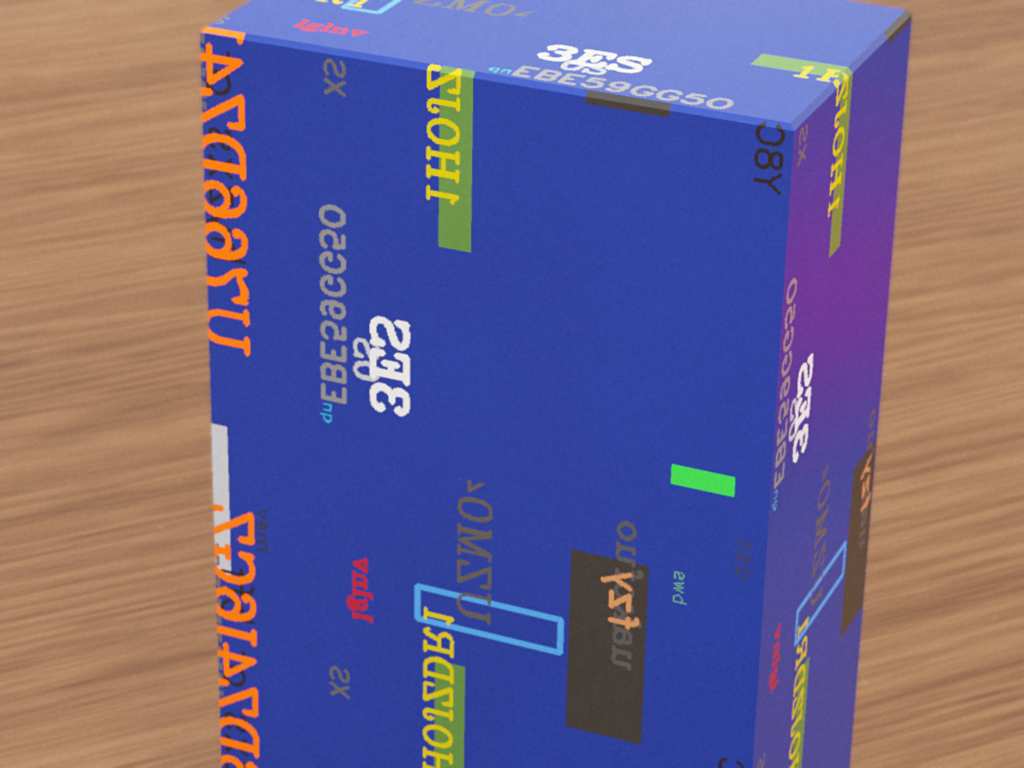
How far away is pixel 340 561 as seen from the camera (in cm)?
45.7

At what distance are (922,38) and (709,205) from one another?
1.823 feet

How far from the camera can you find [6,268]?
0.758m

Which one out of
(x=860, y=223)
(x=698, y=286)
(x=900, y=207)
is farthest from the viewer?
(x=900, y=207)

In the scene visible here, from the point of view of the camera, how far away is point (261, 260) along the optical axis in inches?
17.32

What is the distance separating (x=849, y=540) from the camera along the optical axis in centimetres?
47.0

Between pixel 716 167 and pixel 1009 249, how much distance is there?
395 mm

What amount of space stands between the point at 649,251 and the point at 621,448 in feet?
0.107

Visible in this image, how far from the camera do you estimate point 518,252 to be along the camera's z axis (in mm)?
421

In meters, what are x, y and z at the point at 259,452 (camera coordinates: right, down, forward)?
(-0.040, 0.011, 0.455)

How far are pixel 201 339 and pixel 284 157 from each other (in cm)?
29.3

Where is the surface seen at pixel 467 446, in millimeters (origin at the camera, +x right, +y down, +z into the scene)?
(-7, 10, 438)

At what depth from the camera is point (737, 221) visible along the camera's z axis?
0.404 m

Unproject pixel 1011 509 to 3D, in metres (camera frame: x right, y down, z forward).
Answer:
(0.113, 0.028, 0.646)

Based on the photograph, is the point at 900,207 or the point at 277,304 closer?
the point at 277,304

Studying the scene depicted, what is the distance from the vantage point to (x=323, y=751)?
0.474 metres

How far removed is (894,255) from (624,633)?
0.356 meters

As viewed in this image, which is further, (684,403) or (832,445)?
(832,445)

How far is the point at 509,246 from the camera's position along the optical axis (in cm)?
42.1

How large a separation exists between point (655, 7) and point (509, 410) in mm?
66

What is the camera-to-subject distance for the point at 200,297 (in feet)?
2.438

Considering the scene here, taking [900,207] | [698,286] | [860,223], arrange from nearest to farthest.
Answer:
[698,286] → [860,223] → [900,207]
